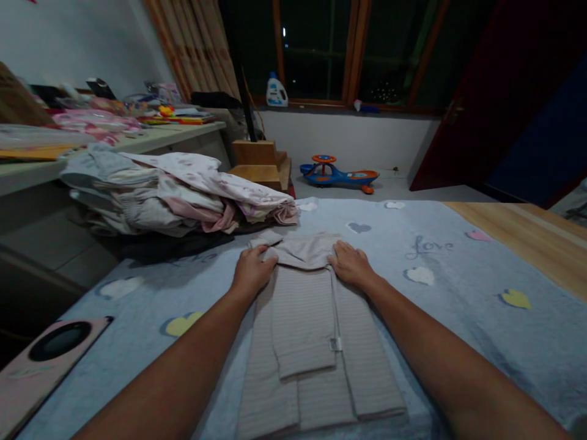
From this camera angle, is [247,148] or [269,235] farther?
[247,148]

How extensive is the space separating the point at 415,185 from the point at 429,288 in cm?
189.6

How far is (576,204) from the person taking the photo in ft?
3.394

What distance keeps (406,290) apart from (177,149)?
3.327ft

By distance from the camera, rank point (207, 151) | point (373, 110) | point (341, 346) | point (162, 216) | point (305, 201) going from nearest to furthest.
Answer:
point (341, 346) < point (162, 216) < point (305, 201) < point (207, 151) < point (373, 110)

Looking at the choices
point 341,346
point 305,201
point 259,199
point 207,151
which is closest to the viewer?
point 341,346

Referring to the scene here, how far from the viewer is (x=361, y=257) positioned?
1.403ft

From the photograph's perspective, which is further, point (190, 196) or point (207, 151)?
point (207, 151)

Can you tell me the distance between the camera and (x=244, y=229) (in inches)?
21.91

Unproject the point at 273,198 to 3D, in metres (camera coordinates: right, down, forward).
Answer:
(-0.050, -0.079, 0.538)

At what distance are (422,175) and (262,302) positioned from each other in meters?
2.042

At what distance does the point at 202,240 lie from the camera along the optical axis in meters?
0.518

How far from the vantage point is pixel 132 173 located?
0.424 meters

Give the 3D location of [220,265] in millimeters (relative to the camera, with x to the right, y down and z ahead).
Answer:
(-160, 137, 477)

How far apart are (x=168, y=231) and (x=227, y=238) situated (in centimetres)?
14.5

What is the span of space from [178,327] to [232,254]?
197 mm

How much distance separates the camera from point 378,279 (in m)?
0.338

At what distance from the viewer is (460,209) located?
0.596 m

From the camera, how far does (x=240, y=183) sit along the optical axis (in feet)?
1.696

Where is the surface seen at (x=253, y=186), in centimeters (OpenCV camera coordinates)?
(-10.1, -11.9, 52.6)

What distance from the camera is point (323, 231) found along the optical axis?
1.835 feet

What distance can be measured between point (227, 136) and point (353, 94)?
53.90 inches

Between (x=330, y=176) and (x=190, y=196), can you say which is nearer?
(x=190, y=196)
